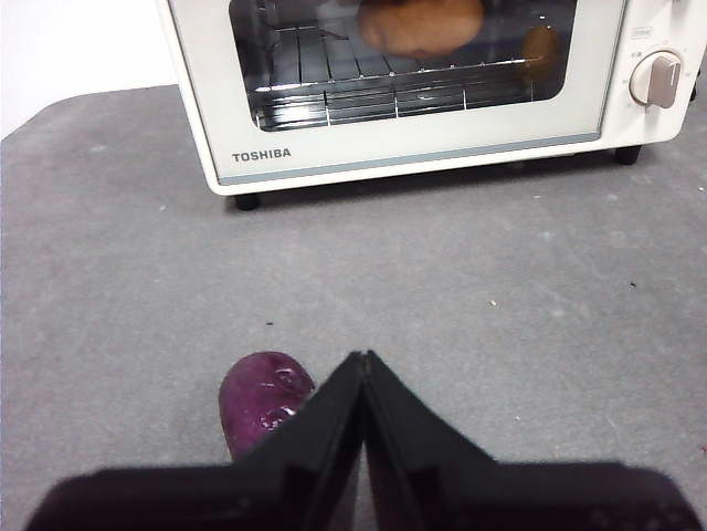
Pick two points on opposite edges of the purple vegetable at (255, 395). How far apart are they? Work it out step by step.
True size ≈ 4.0 cm
Edges: (222, 422), (297, 363)
Size in pixels = √((297 − 222)² + (422 − 363)²) = 95 px
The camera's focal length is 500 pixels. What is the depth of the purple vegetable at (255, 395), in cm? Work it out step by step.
Depth = focal length × true size ÷ size in pixels = 500 × 4.0 ÷ 95 = 21.1 cm
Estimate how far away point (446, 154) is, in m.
0.379
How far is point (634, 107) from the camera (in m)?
0.366
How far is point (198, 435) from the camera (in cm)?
24.4
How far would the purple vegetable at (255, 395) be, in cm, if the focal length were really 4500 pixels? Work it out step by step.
Depth = focal length × true size ÷ size in pixels = 4500 × 4.0 ÷ 95 = 189.5 cm
